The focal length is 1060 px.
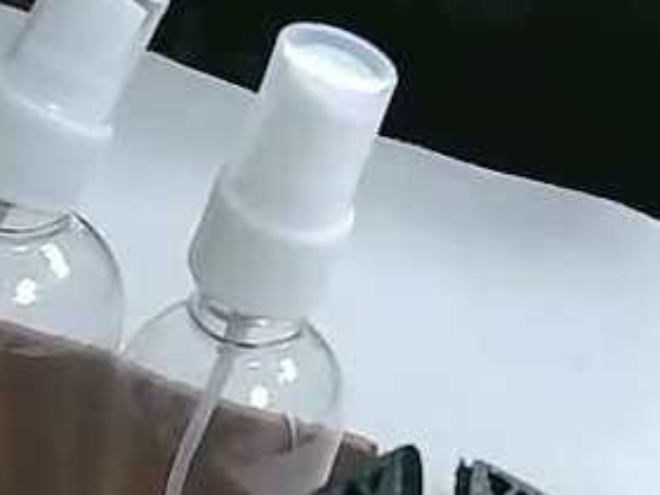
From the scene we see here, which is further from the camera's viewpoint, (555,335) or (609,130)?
(609,130)

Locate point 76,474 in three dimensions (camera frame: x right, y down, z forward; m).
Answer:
(-0.055, 0.050, 0.243)

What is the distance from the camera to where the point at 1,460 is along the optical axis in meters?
0.236

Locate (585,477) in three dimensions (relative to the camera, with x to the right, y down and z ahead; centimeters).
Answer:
(8.1, 7.4, 33.0)

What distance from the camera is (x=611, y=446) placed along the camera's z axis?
345 millimetres

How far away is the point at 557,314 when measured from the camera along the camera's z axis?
0.403 metres

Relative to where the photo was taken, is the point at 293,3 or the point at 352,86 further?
the point at 293,3

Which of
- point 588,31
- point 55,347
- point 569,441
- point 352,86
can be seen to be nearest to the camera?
point 352,86

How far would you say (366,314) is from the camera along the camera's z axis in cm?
37.5

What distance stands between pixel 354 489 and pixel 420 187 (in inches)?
13.08

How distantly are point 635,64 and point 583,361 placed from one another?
0.240 metres

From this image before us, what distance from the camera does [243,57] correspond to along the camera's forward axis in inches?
25.29

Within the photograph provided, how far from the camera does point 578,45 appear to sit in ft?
1.859

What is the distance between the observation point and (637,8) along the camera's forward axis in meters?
0.541

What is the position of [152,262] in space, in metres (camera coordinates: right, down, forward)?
(-0.061, 0.006, 0.385)

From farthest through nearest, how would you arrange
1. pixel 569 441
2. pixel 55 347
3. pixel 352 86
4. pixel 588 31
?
pixel 588 31 → pixel 569 441 → pixel 55 347 → pixel 352 86

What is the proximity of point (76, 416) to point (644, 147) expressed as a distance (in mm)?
439

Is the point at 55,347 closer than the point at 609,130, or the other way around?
the point at 55,347

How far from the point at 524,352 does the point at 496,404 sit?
1.32 inches

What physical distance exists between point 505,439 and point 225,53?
372 millimetres

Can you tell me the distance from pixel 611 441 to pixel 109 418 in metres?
0.193

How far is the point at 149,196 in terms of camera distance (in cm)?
41.5

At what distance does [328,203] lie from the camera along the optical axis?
17.0 centimetres
